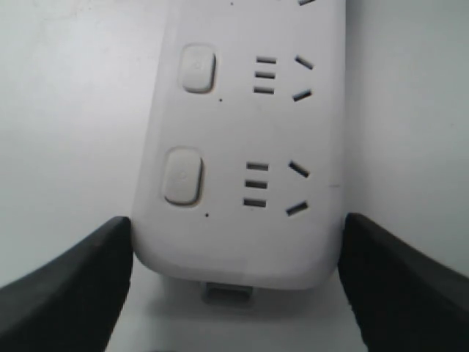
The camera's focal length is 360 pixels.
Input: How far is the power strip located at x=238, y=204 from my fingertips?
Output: ~2.5 centimeters
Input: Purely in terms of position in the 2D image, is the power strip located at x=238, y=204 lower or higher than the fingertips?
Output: higher
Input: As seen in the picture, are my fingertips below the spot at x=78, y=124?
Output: yes
